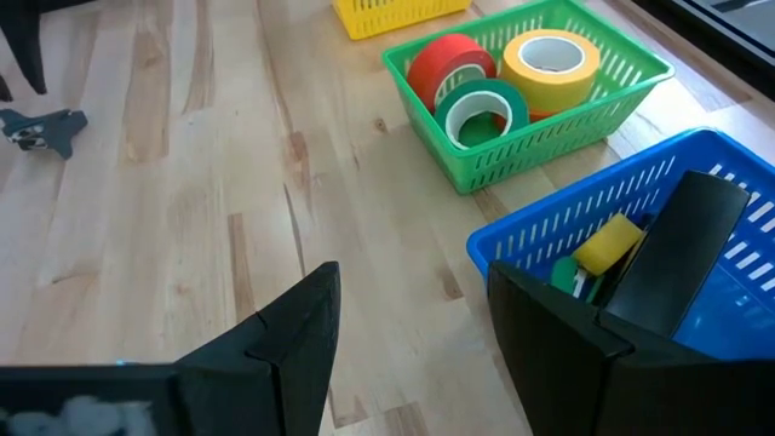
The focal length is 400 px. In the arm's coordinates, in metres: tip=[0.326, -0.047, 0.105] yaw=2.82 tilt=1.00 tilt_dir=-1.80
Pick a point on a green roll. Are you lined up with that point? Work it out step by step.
Green roll: pixel (481, 115)
Where the gripper would land if lowered straight down: (438, 385)
Error right in the image ≈ 0.047 m
Error up in the image ≈ 0.180 m
Image right, in the arm's axes = (cos(yaw), sin(yaw)) = (cos(2.82), sin(2.82)) = (-0.949, 0.316)
Image up, in the arm's axes = (-sin(yaw), cos(yaw)) = (-0.316, -0.949)
Move = error right * image right + error up * image up = 0.047 * (-0.949, 0.316) + 0.180 * (-0.316, -0.949) = (-0.101, -0.156) m
New position = tip + move = (0.326, -0.047) + (-0.101, -0.156) = (0.225, -0.203) m
Distance to move = sqrt((-0.101)^2 + (-0.156)^2) = 0.186 m
Lined up (within 0.02 m)? 0.186 >= 0.02, so no
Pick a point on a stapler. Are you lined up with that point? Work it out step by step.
Stapler: pixel (690, 244)
Where the gripper would land if lowered straight down: (438, 385)
Error right in the image ≈ 0.115 m
Error up in the image ≈ 0.041 m
Image right, in the arm's axes = (cos(yaw), sin(yaw)) = (cos(2.82), sin(2.82)) = (-0.949, 0.316)
Image up, in the arm's axes = (-sin(yaw), cos(yaw)) = (-0.316, -0.949)
Move = error right * image right + error up * image up = 0.115 * (-0.949, 0.316) + 0.041 * (-0.316, -0.949) = (-0.122, -0.003) m
New position = tip + move = (0.326, -0.047) + (-0.122, -0.003) = (0.204, -0.050) m
Distance to move = sqrt((-0.122)^2 + (-0.003)^2) = 0.122 m
Lined up (within 0.02 m)? 0.122 >= 0.02, so no
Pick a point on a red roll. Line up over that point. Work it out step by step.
Red roll: pixel (448, 63)
Where the gripper would land if lowered straight down: (438, 385)
Error right in the image ≈ 0.024 m
Error up in the image ≈ 0.182 m
Image right, in the arm's axes = (cos(yaw), sin(yaw)) = (cos(2.82), sin(2.82)) = (-0.949, 0.316)
Image up, in the arm's axes = (-sin(yaw), cos(yaw)) = (-0.316, -0.949)
Move = error right * image right + error up * image up = 0.024 * (-0.949, 0.316) + 0.182 * (-0.316, -0.949) = (-0.080, -0.165) m
New position = tip + move = (0.326, -0.047) + (-0.080, -0.165) = (0.246, -0.212) m
Distance to move = sqrt((-0.080)^2 + (-0.165)^2) = 0.183 m
Already lined up (within 0.02 m)? 0.183 >= 0.02, so no
